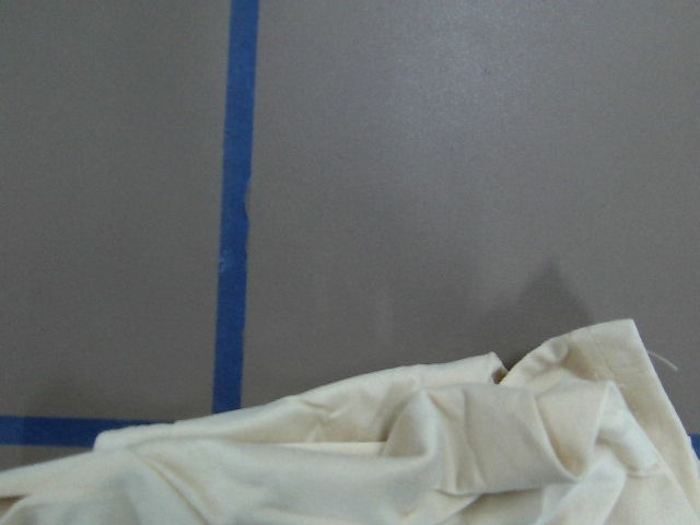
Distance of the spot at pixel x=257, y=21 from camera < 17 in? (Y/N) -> Y
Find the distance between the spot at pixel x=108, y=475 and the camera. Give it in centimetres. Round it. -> 16 cm
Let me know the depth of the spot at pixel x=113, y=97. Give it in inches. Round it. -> 7 in
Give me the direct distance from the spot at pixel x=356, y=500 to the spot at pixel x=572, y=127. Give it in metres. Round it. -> 0.15 m
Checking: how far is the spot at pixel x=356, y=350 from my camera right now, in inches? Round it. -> 7 in
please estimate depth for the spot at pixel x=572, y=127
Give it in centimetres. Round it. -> 19 cm
